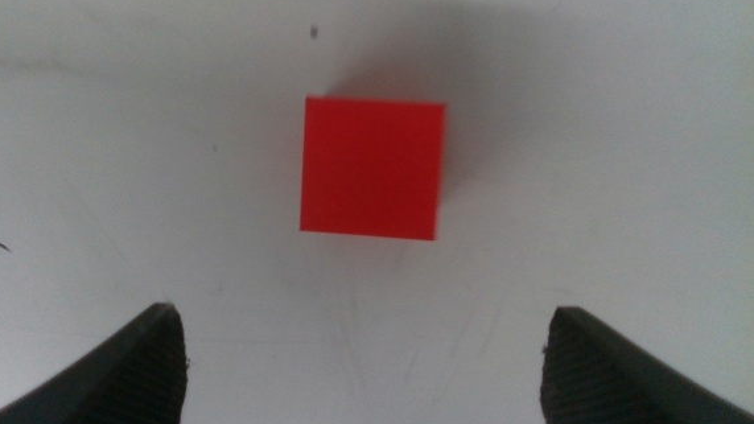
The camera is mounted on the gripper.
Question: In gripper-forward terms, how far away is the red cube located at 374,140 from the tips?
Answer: approximately 103 millimeters

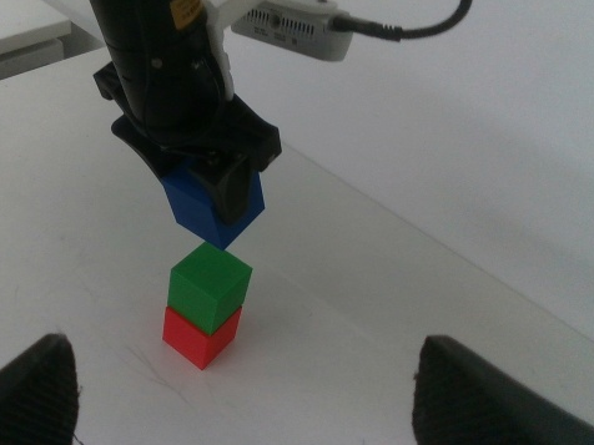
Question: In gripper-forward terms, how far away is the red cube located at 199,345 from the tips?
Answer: approximately 342 millimeters

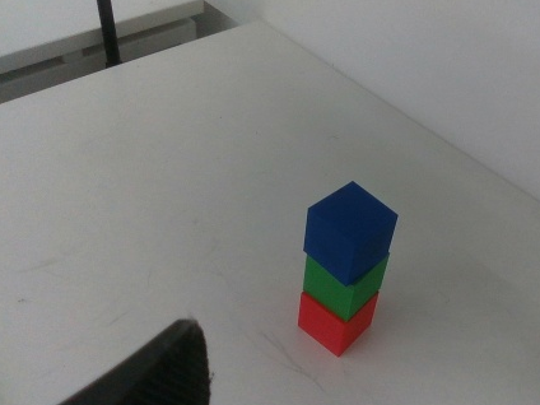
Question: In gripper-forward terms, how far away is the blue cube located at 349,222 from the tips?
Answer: approximately 294 millimeters

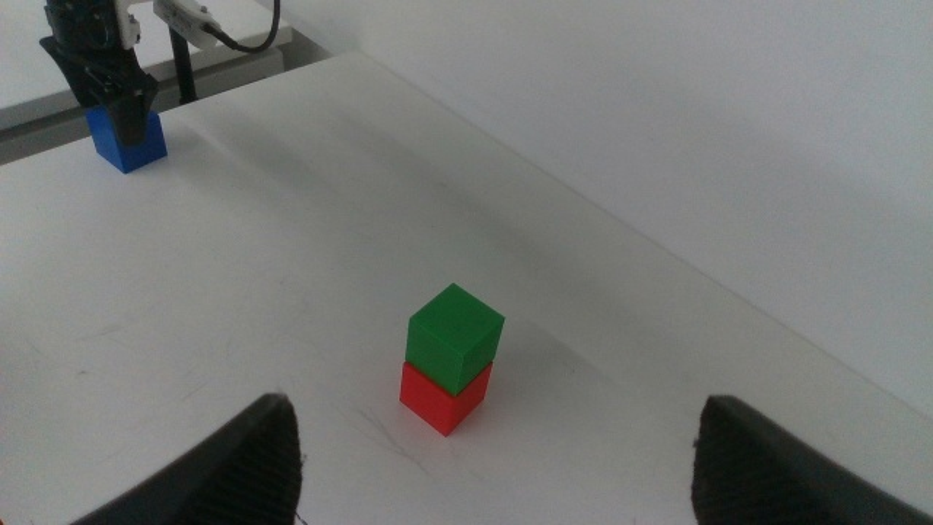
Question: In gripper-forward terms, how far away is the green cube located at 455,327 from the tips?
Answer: approximately 324 millimeters

